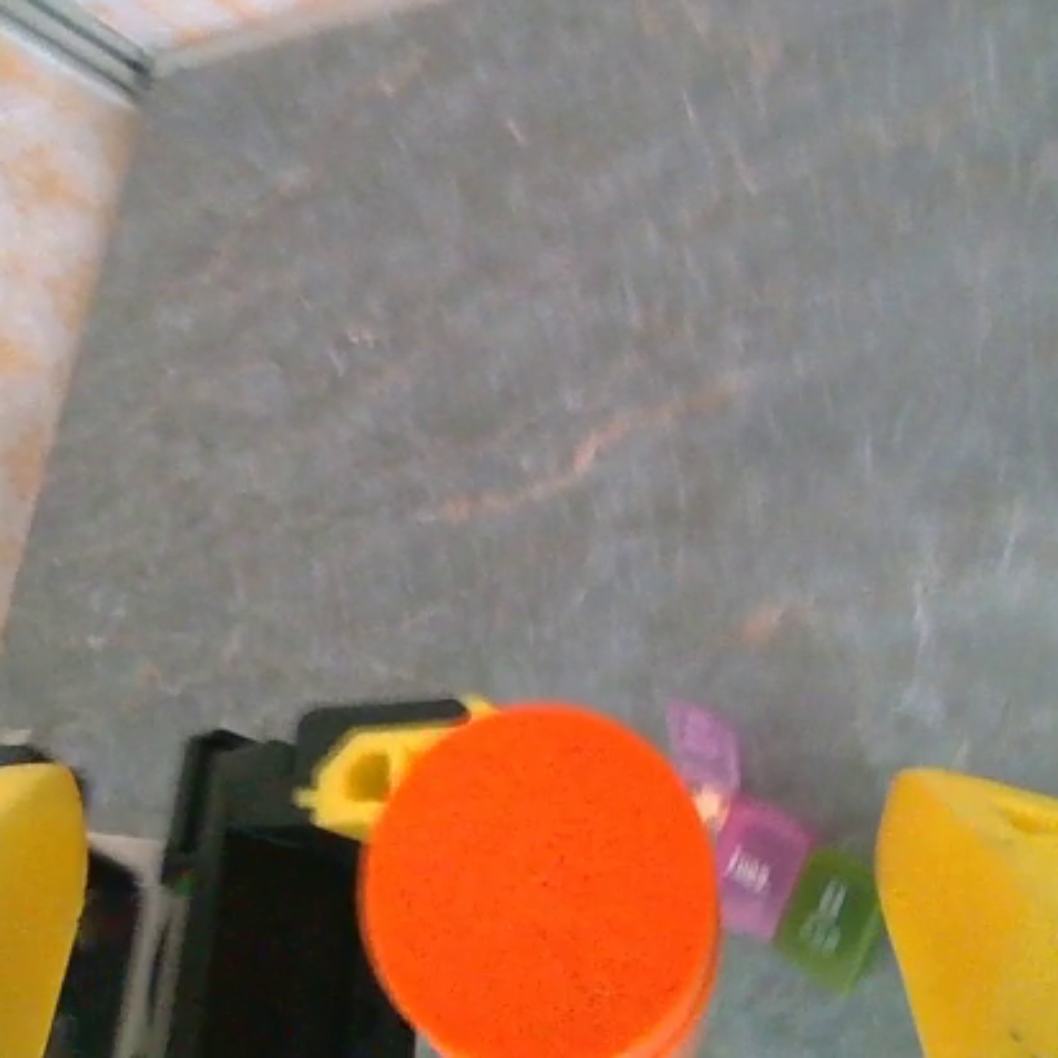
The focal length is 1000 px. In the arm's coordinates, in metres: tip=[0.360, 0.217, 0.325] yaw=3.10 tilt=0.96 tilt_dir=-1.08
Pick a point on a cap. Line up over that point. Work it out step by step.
Cap: pixel (536, 885)
Spot straight below the gripper: (1029, 789)
Offset right in the picture ≈ -0.024 m
Offset up in the picture ≈ -0.011 m
Picture right, in the arm's axes = (cos(yaw), sin(yaw)) = (cos(3.10), sin(3.10)) = (-0.999, 0.042)
Picture up, in the arm's axes = (-sin(yaw), cos(yaw)) = (-0.042, -0.999)
Move = offset right · picture right + offset up · picture up = -0.024 · (-0.999, 0.042) + (-0.011) · (-0.042, -0.999) = (0.024, 0.010) m
Target = tip + move = (0.360, 0.217) + (0.024, 0.010) = (0.384, 0.227) m
Length of the move = √(0.024² + 0.010²) = 0.026 m
Lined up before the move (within 0.02 m)? 0.026 ≥ 0.02, so no
